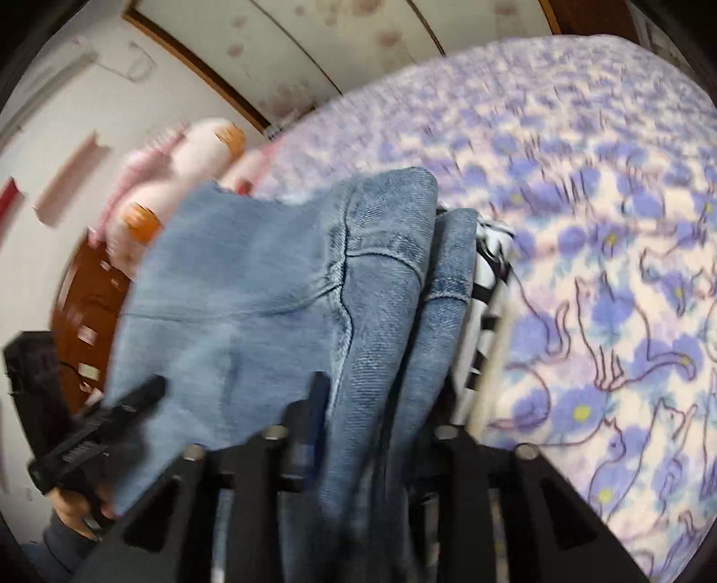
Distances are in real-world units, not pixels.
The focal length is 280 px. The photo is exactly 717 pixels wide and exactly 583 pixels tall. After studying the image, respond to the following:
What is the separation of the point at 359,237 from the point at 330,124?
851 millimetres

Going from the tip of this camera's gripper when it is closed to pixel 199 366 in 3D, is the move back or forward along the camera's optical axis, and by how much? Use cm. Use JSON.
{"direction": "forward", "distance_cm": 2.8}

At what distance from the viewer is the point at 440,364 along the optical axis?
0.099 meters

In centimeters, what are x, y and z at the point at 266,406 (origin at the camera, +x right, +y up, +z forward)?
(-5.2, -5.4, 14.0)

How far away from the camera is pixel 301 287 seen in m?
0.140

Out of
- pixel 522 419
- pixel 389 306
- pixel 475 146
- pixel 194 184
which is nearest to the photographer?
pixel 389 306

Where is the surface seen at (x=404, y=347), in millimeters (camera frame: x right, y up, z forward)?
(16, -14, 100)

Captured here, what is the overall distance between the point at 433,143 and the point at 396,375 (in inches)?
17.34

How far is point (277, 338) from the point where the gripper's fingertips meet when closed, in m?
0.052

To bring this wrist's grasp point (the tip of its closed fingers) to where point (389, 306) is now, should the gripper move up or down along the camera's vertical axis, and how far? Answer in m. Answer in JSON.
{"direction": "up", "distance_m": 0.037}

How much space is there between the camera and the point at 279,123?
134.9 cm

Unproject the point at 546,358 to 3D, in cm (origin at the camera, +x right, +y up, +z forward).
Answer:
(15.0, -3.9, 18.3)

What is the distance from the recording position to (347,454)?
87 millimetres

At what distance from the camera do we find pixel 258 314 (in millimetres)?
152

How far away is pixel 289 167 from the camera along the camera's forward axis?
72.0cm

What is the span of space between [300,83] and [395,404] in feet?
6.422

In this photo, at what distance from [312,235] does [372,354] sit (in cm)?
8.1

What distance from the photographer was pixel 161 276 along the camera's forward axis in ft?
0.605

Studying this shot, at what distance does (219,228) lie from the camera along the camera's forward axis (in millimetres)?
194

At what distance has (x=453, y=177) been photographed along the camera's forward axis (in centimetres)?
32.5

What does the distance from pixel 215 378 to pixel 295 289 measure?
0.258ft

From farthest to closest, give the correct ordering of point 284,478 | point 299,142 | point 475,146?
point 299,142 > point 475,146 > point 284,478

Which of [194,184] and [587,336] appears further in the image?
[194,184]

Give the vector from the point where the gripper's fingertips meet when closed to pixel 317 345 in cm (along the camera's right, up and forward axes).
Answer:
(-2.2, 1.9, 0.3)

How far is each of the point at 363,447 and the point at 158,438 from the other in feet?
0.531

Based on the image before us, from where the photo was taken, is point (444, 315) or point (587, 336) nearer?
point (444, 315)

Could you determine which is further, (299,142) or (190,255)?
(299,142)
